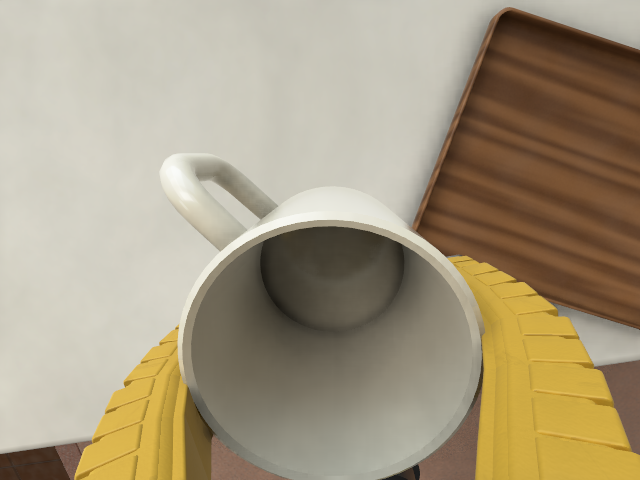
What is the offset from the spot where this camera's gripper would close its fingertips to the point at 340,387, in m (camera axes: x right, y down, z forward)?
(0.001, 0.033, -0.014)

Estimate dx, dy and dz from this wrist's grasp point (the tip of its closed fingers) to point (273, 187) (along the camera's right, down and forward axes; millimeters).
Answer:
(-53, -82, 169)

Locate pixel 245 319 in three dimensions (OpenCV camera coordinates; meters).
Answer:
(-0.033, 0.035, 0.154)

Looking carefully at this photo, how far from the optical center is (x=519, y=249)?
1.100 ft

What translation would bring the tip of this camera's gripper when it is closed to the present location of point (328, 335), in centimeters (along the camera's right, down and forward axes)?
(-0.3, 2.2, 2.8)

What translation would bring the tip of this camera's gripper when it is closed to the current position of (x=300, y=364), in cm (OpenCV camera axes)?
(-1.7, 2.8, -0.2)

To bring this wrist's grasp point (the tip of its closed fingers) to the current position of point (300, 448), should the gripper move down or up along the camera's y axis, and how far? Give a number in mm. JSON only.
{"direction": "down", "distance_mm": 41}

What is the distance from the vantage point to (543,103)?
11.92 inches

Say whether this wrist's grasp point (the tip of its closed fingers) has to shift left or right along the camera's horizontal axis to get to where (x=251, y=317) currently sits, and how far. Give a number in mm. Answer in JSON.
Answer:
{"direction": "left", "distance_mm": 40}

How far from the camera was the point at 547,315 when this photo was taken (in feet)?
0.311

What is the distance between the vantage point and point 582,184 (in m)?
0.318

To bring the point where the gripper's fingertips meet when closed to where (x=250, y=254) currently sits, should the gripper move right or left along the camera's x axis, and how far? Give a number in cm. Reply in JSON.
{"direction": "left", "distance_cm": 4.0}

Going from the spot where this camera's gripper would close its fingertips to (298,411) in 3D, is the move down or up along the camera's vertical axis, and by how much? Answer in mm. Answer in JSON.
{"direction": "down", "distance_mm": 36}

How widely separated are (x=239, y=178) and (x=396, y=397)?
0.366 feet

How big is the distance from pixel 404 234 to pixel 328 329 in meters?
0.120

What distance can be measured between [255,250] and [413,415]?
3.83 inches

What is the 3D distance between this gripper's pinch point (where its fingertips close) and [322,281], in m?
0.027

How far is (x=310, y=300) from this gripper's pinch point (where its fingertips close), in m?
0.031

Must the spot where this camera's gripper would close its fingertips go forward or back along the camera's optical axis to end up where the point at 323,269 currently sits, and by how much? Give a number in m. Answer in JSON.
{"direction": "forward", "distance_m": 0.023}

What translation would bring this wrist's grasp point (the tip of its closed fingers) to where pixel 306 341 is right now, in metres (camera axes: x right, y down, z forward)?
(-0.015, 0.023, 0.018)
